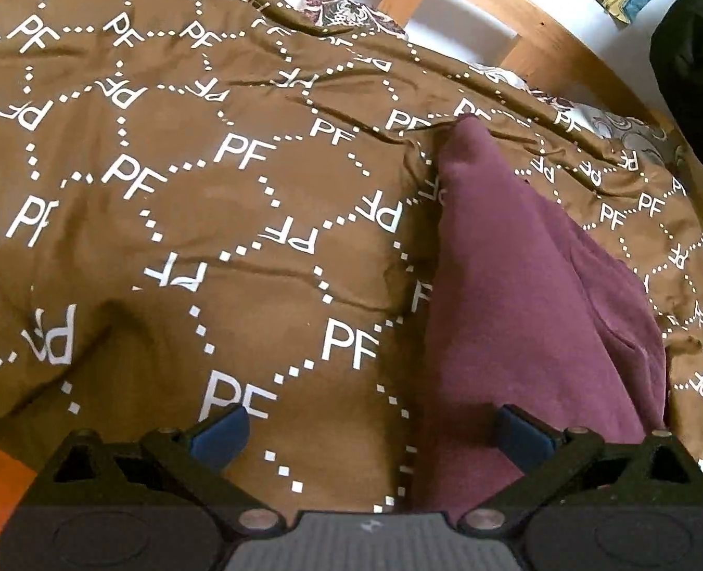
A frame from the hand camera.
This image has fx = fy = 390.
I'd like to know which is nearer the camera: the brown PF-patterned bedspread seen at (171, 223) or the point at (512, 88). the brown PF-patterned bedspread seen at (171, 223)
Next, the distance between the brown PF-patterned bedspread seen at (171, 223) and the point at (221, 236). approximately 28 millimeters
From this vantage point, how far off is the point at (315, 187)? approximately 244 millimeters
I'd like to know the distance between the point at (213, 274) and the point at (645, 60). approximately 749 millimeters
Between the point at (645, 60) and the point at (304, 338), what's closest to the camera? the point at (304, 338)
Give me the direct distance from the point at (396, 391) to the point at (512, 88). approximately 334 millimeters
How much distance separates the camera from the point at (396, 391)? approximately 200 millimeters
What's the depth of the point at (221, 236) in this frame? approximately 196 millimeters
